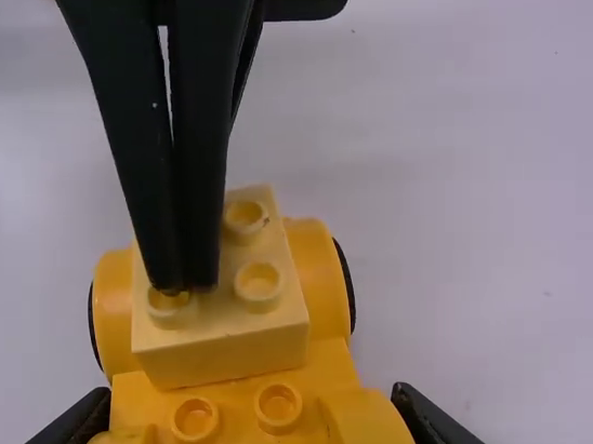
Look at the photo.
how should u move the fingers to reach the block at (242, 330) (side, height, depth)
(in metres)
Answer:
Left by 0.002 m, up by 0.028 m, back by 0.009 m
